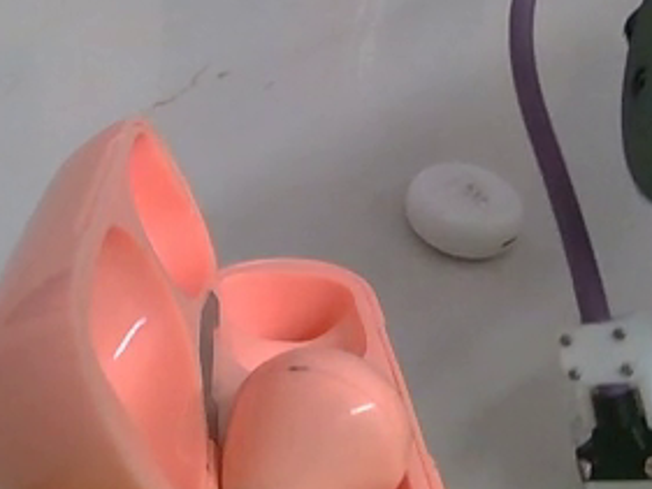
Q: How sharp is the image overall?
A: It is rather soft and slightly blurry, with little fine detail.
Q: Is the distance from the camera to the lid at x=82, y=355 smaller than the distance from the camera to the spot at x=444, y=323? (yes/no)
A: yes
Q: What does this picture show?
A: An open salmon-pink earbud case with an earbud in it sits on a pale surface near a small white rounded object, with a purple strip and part of a device at the right.
Q: camera to the spot at x=390, y=265 longer than camera to the rounded pink earbud at x=307, y=457? (yes/no)
A: yes
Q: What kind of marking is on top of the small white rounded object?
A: Faint grey printed marks
